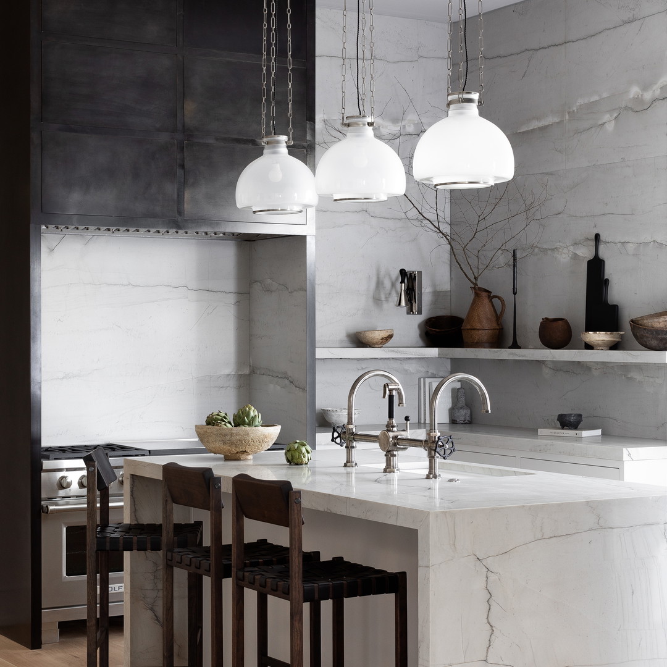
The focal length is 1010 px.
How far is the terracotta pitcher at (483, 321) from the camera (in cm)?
584.4
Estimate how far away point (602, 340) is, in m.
5.031
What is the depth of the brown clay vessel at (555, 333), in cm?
537.1
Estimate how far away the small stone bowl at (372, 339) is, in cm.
583.2
